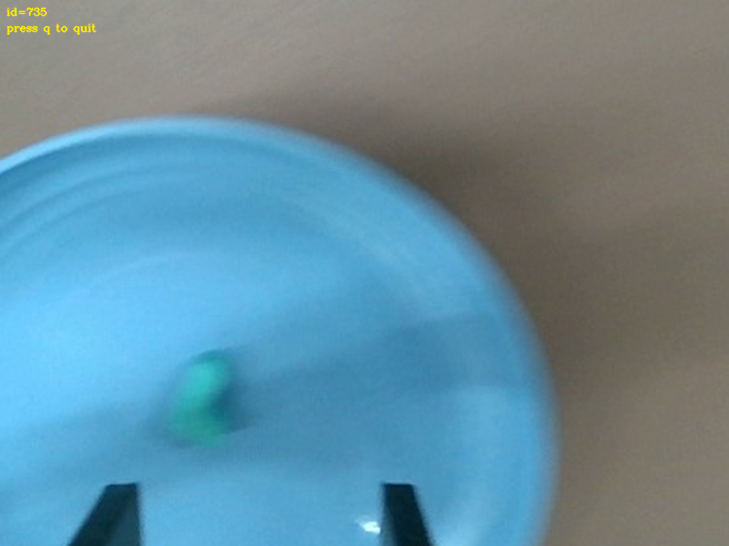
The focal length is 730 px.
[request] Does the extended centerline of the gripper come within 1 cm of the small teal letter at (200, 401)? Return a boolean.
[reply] false
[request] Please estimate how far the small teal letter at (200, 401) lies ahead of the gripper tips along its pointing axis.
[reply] 4.7 cm
